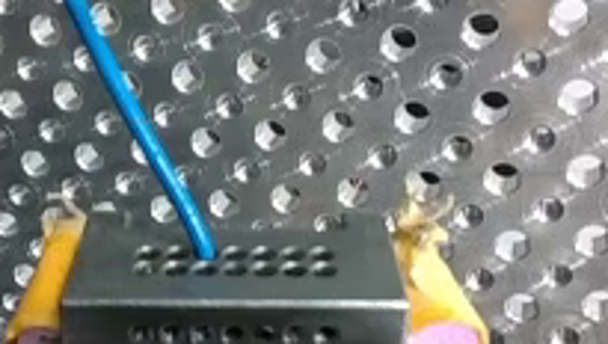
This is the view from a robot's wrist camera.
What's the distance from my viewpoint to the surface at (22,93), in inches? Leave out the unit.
10.5
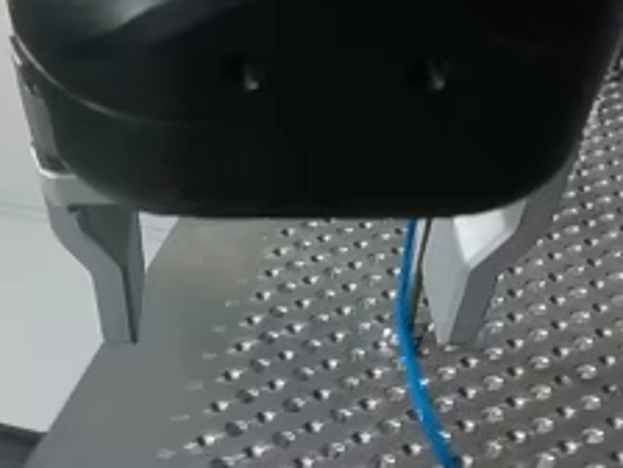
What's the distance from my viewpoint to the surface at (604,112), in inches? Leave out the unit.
24.7
